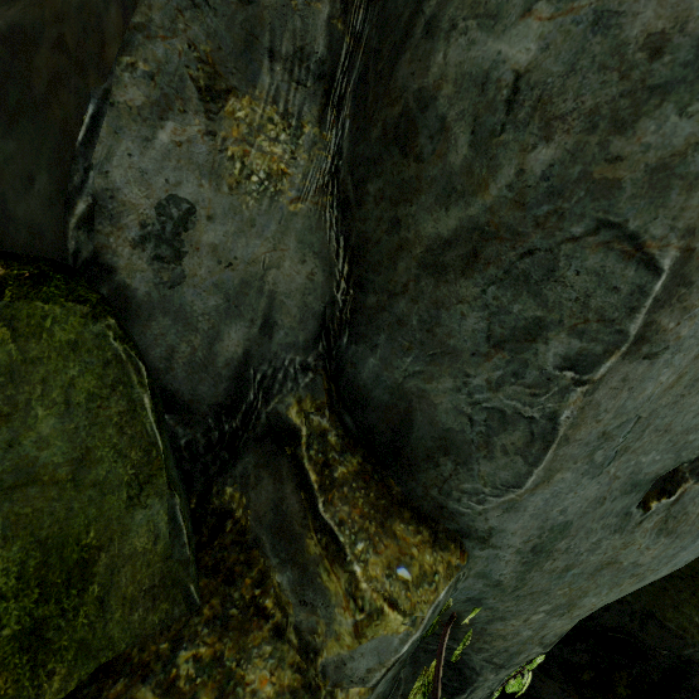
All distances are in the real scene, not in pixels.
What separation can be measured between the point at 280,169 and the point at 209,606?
5.44 feet

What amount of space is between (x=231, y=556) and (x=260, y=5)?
2109mm

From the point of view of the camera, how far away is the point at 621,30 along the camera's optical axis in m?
1.00

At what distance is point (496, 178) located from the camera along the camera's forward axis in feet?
3.98

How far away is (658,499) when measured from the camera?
2.05m

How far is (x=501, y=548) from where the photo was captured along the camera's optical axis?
5.60 ft

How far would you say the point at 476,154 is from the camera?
1.23m

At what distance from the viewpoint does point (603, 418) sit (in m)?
1.40

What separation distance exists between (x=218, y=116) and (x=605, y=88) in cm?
123

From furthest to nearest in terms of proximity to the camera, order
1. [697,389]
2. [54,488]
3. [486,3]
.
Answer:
[697,389] → [54,488] → [486,3]

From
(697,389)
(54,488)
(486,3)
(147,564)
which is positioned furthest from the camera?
(697,389)

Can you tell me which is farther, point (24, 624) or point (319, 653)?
point (319, 653)

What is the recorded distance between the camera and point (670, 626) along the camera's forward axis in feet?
12.3

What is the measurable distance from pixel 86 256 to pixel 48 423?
1.81ft

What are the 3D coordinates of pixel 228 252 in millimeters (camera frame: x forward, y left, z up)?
(1492, 439, 351)

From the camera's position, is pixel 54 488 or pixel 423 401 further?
pixel 423 401

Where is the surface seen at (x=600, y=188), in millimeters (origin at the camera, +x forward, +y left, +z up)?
(1099, -681, 435)

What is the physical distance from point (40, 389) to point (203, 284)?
1.92ft

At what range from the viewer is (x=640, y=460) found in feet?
5.69

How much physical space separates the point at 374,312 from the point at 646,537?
1978 mm

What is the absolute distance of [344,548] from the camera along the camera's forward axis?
4.87ft

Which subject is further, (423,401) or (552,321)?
(423,401)

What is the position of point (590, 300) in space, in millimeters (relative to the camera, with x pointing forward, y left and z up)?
(1227, -737, 148)
